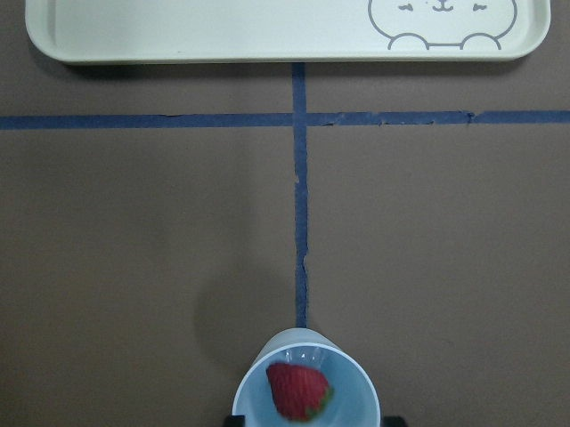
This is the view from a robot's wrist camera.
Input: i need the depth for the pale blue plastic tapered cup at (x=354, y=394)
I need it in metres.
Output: 0.241 m
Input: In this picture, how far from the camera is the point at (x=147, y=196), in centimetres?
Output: 30.0 cm
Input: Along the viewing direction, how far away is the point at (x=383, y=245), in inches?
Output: 11.9 in
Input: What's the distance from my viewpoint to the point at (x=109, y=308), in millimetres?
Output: 296 mm
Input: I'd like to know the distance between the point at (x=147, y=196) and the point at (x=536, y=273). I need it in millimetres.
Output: 290 mm
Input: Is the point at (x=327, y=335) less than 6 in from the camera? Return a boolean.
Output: False
